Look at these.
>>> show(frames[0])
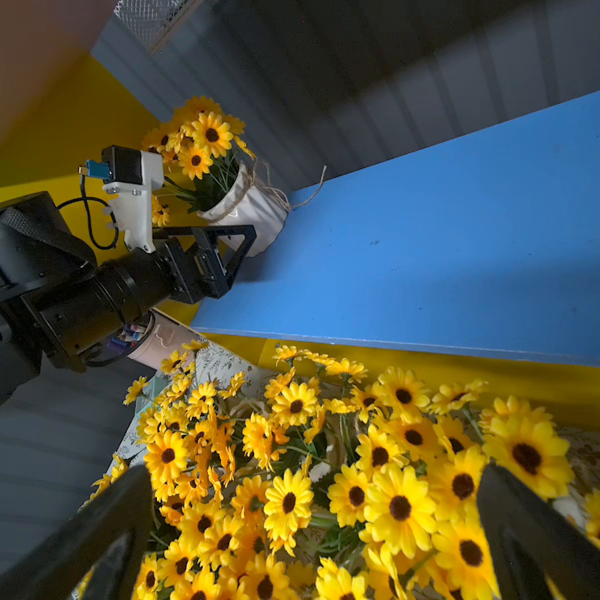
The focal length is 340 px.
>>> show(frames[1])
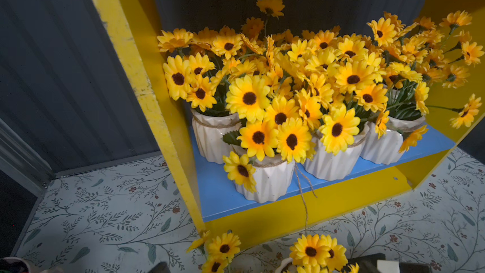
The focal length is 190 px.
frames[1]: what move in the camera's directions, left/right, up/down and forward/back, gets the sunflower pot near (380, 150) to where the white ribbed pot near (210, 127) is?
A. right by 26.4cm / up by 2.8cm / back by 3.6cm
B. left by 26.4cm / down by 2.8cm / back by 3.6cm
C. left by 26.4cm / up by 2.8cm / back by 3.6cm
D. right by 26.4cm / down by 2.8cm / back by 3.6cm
C.
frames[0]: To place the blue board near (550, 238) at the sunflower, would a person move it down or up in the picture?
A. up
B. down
B.
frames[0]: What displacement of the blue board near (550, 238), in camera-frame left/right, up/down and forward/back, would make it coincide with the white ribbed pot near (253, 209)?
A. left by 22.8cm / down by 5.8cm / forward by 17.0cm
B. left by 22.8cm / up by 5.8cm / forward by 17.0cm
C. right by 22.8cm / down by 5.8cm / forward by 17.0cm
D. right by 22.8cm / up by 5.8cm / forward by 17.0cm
B.
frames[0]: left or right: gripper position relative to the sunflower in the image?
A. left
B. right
A.
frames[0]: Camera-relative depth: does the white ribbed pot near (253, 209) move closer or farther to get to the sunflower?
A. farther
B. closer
B.
